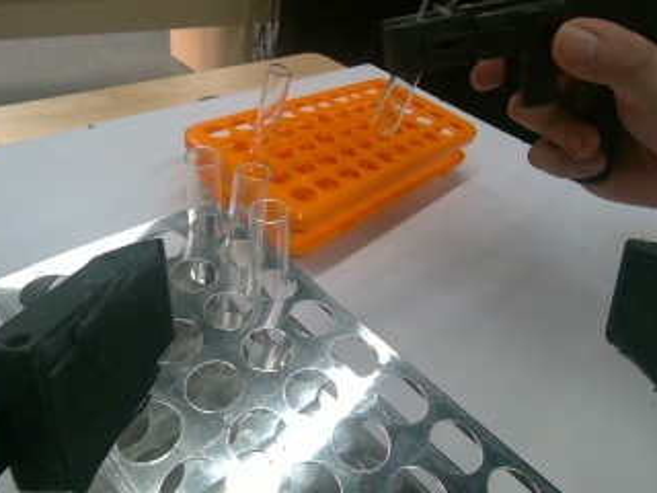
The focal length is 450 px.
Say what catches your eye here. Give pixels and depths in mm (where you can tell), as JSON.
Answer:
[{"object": "metal rack", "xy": [319, 409], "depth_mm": 151}, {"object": "orange rack", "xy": [339, 155], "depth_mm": 331}, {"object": "held tube", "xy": [399, 101]}]

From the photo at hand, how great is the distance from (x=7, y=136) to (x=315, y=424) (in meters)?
0.40

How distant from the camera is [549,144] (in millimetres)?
255

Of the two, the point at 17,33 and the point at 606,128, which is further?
the point at 17,33

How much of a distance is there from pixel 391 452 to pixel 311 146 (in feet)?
0.80

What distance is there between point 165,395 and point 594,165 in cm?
24.2

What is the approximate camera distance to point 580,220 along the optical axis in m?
0.42

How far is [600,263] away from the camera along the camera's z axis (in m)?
0.37

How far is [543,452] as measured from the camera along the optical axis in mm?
232

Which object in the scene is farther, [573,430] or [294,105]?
[294,105]

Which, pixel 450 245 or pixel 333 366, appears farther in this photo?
pixel 450 245

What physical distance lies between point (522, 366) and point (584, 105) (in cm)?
15.7

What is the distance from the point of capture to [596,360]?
287 mm

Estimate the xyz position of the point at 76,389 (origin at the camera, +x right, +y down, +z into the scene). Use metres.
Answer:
(-0.034, 0.019, 0.062)

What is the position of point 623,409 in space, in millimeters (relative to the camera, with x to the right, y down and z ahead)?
(178, 99, 261)

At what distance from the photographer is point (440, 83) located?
4.046 ft

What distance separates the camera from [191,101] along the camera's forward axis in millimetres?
500

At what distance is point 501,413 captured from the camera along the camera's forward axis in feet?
0.81
